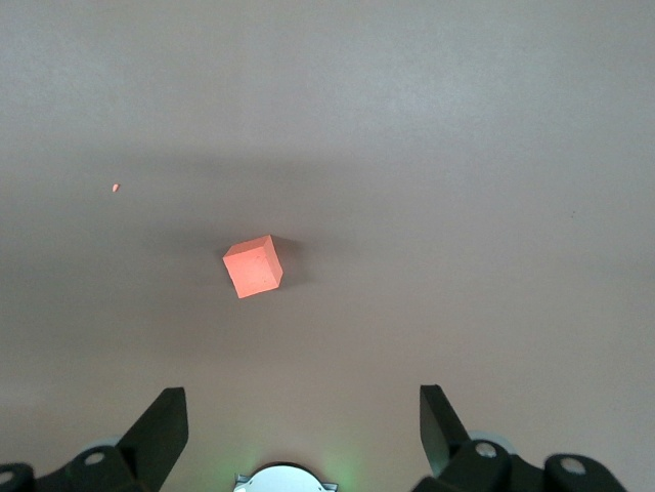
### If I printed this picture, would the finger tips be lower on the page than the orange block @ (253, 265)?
Yes.

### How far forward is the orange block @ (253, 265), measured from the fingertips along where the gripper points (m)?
Around 0.367 meters.

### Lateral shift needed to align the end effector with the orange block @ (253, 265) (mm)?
88 millimeters left.

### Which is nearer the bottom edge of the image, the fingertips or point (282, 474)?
Point (282, 474).

